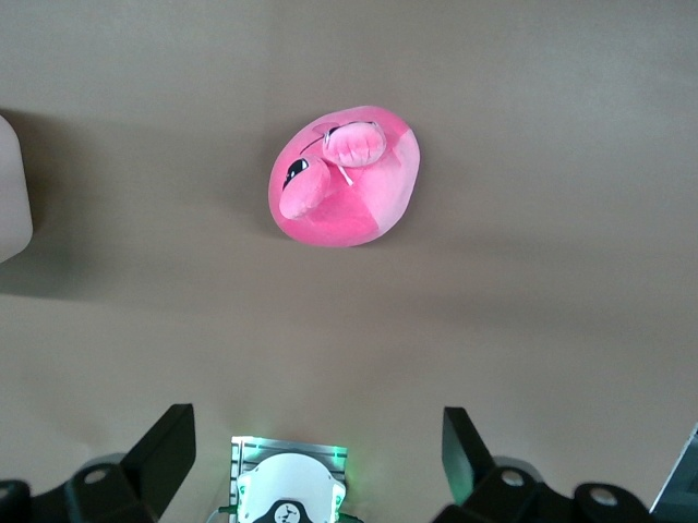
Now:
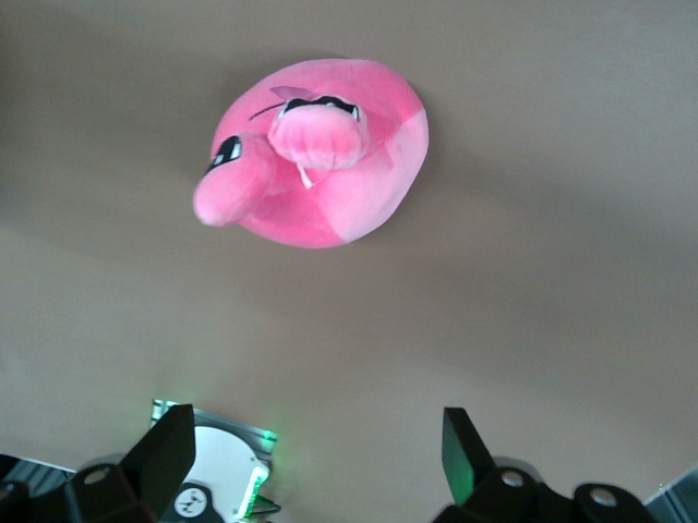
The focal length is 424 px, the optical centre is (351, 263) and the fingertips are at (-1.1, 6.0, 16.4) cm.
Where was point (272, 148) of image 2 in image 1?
[325, 160]
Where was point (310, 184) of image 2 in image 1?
[351, 182]
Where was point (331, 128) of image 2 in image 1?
[364, 132]
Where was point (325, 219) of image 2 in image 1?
[365, 206]
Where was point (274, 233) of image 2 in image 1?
[328, 231]
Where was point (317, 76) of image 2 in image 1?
[337, 118]
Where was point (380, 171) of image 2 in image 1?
[393, 168]
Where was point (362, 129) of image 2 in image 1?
[381, 132]
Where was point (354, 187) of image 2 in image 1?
[380, 181]
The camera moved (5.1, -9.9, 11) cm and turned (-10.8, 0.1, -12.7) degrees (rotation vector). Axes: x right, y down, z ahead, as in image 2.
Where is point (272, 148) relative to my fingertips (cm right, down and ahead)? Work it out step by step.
Match in image 1: (325, 160)
Lens distortion: small
Corrected for the turn = (325, 160) rotated by (10.8, -0.1, 12.7) degrees = (357, 67)
Parallax in x = 357 − 272 = 85 px
Pixels from centre = 357 − 351 = 6 px
Depth = (focal length × move right − pixels from centre × move ahead) ÷ parallax = (424 × 5.1 − 6 × 11) ÷ 85 = (2162.4 − 66) ÷ 85 = 2096.4 ÷ 85 = 24.7 cm
Right of the camera = (x − centre x) × depth ÷ focal length = (272 − 351) × 24.7 ÷ 424 = -4.6 cm
Down from the camera = (y − centre y) × depth ÷ focal length = (148 − 263) × 24.7 ÷ 424 = -6.7 cm
From the fingertips = (right, down, depth) − fingertips = (-4.6, -6.7, 24.7) − (-1.1, 6.0, 16.4) = (-3.5, -12.7, 8.3) cm
Between the fingers? no
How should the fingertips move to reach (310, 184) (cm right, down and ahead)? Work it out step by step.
Match in image 1: (351, 182)
Lens distortion: small
Corrected for the turn = (351, 182) rotated by (10.8, -0.1, 12.7) degrees = (378, 98)
Parallax in y = 98 − 184 = -86 px
Pixels from centre = 98 − 263 = -165 px
Depth = (focal length × move down − pixels from centre × move ahead) ÷ parallax = (424 × (-9.9) − (-165) × 11) ÷ (-86) = (-4197.6 − (-1815)) ÷ (-86) = -2382.6 ÷ (-86) = 27.7 cm
Right of the camera = (x − centre x) × depth ÷ focal length = (310 − 351) × 27.7 ÷ 424 = -2.7 cm
Down from the camera = (y − centre y) × depth ÷ focal length = (184 − 263) × 27.7 ÷ 424 = -5.2 cm
From the fingertips = (right, down, depth) − fingertips = (-2.7, -5.2, 27.7) − (-1.1, 6.0, 16.4) = (-1.6, -11.2, 11.3) cm
Between the fingers? no
